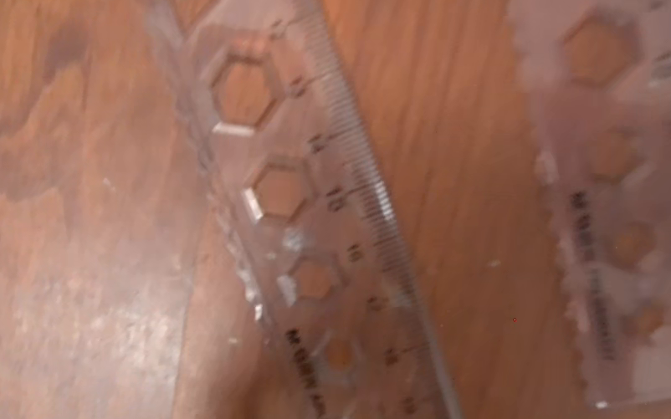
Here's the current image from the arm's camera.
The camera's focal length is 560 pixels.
What is the true 3D distance from the spot at [446, 240] to the spot at [80, 399]? about 80 mm
What is the true 3D distance from the spot at [404, 196] to the spot at [423, 350]? about 28 mm
What is the true 3D distance from the spot at [248, 127] to the spot at [293, 244]? about 22 mm
From where this photo was taken, how far away is the spot at [404, 196]? about 103 mm
What distance is the spot at [423, 350] from the camera at? about 106 mm
the depth at the spot at [293, 244]? about 105 mm
Find the distance between the spot at [248, 127] and the camera. about 103 mm
